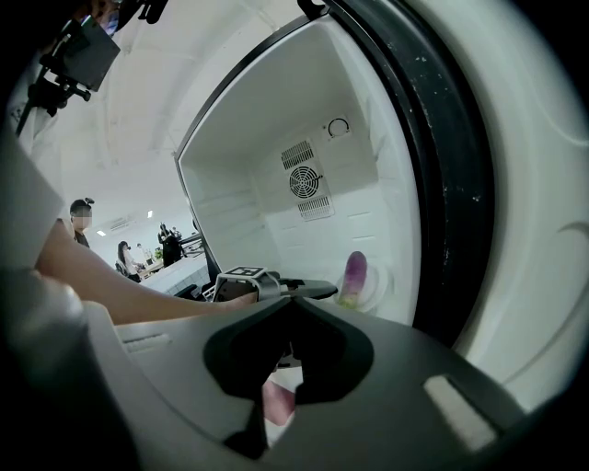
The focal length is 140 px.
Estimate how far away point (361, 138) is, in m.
0.255
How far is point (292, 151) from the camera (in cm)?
34.2
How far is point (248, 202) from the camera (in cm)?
42.3
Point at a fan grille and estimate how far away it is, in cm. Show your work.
Location: (304, 177)
Opposite edges: (305, 166), (305, 198)
Size in pixels = 198 − 166 = 32 px
Physical size ≈ 8.3 cm
Distance = focal length × physical size / size in pixels = 140 × 8.3 / 32 = 36.3 cm
